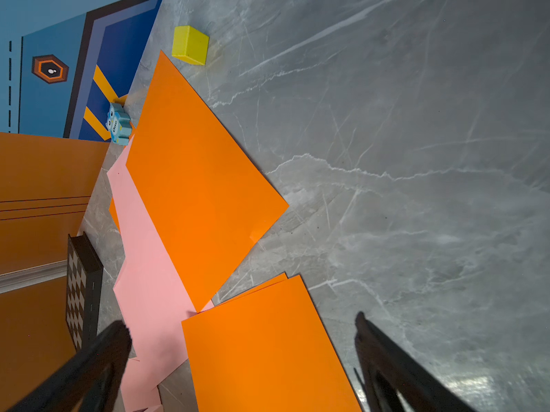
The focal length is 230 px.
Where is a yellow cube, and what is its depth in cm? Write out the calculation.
Position in the image: (191, 40)
Opposite edges: (173, 42), (207, 47)
Span in the image = sqrt((207 - 173)^2 + (47 - 42)^2) = 34 px
Actual span: about 3.9 cm
Distance from the camera = focal length * actual span / span in the image = 230 * 3.9 / 34 = 26.4 cm
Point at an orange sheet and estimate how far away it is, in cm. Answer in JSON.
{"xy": [214, 205], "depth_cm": 29.0}
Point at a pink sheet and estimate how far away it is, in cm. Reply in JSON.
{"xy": [150, 292], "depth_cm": 42.2}
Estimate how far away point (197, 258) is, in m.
0.321
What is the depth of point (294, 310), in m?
0.224
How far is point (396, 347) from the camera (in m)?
0.075
